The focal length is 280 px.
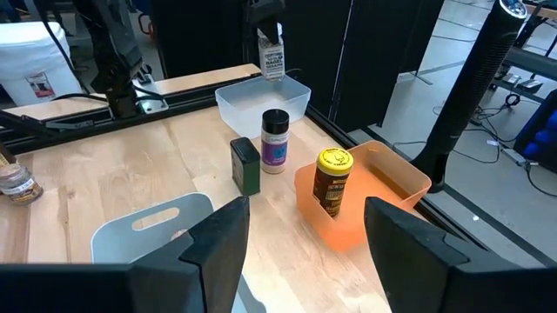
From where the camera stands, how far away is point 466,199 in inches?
64.45

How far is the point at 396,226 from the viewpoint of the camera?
0.080 m

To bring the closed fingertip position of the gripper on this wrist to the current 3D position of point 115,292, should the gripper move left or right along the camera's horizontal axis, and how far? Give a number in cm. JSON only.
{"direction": "left", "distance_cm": 3.2}

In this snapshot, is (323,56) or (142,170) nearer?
(142,170)

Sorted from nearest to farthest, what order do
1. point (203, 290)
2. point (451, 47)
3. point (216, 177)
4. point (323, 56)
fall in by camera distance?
point (203, 290)
point (216, 177)
point (323, 56)
point (451, 47)

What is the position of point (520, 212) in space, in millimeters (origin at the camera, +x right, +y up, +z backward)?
(1372, -313, -1584)

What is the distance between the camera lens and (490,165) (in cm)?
188.4

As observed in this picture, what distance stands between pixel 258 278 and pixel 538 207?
1.981 m

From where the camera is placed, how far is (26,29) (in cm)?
158.4

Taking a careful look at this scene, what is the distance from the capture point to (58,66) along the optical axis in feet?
5.412

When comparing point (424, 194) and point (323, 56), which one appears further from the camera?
point (323, 56)

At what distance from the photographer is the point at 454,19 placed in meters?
4.071

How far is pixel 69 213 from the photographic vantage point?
1.391ft

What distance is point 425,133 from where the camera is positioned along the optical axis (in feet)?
7.034

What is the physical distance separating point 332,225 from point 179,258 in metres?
0.335

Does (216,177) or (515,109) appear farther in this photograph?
(515,109)

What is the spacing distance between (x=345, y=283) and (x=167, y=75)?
153.9cm

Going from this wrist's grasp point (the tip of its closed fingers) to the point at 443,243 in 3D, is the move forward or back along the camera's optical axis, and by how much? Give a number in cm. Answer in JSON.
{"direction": "back", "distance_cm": 4.2}

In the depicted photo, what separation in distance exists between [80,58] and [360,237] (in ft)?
9.865

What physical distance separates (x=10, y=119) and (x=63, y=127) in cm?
7.5

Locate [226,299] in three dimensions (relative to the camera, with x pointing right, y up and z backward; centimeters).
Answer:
(-1.5, -3.9, -7.8)

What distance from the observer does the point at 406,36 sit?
1740mm

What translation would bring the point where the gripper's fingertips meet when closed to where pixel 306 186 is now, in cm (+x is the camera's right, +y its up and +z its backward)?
(3.0, -2.5, -32.0)

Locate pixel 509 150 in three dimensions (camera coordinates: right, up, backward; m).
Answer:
(1.661, 0.049, -2.013)

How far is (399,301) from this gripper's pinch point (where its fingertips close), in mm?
44

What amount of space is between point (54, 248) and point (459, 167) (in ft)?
6.935

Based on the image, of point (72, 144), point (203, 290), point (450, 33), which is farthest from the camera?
point (450, 33)
